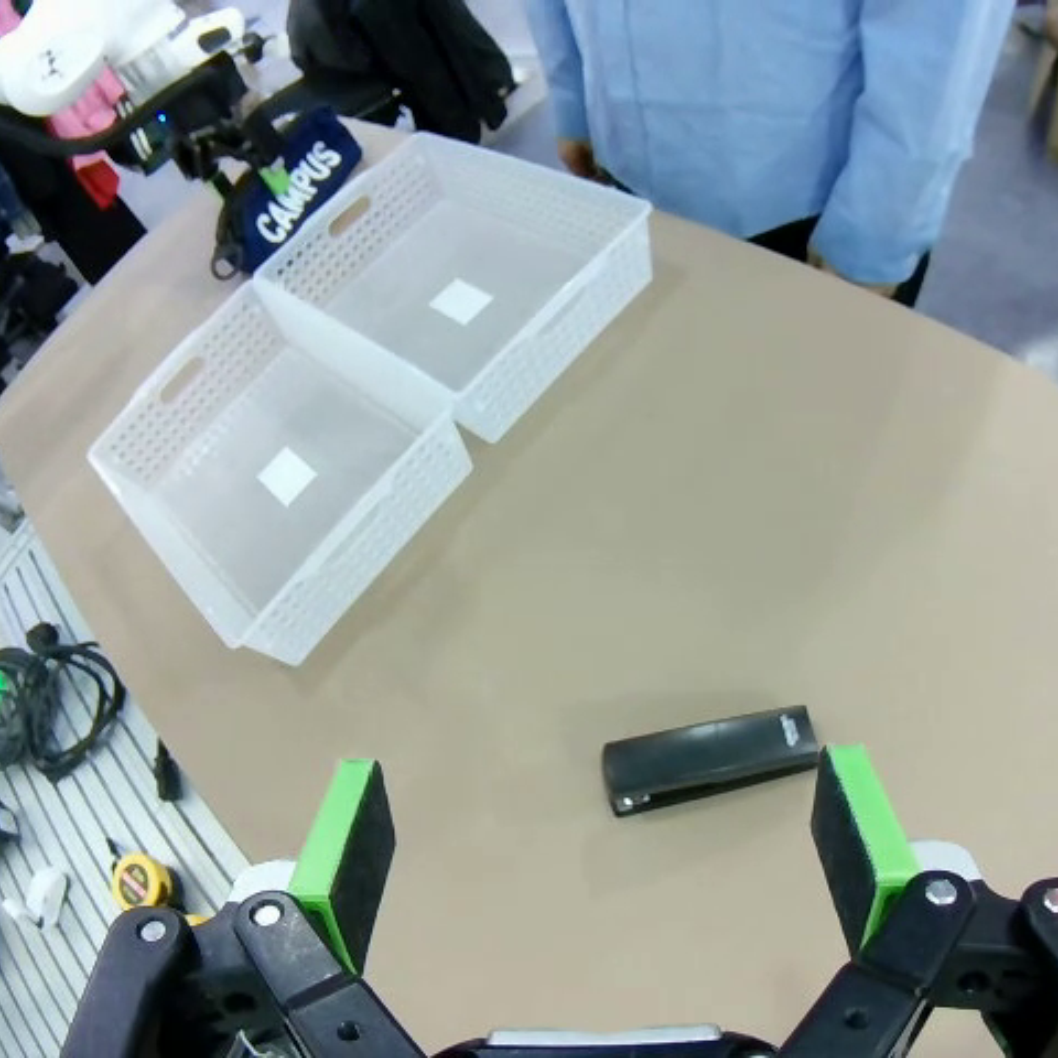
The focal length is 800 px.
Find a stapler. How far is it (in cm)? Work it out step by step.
Position in the image: (710, 757)
Endpoints: (605, 782), (813, 732)
Size in the image = √((813 − 605)² + (782 − 732)²) = 214 px
Actual size ≈ 11.3 cm
Distance from the camera = focal length × actual size / size in the image = 800 × 11.3 / 214 = 42.2 cm
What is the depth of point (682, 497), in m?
0.523
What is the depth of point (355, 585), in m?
0.537
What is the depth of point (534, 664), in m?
0.494
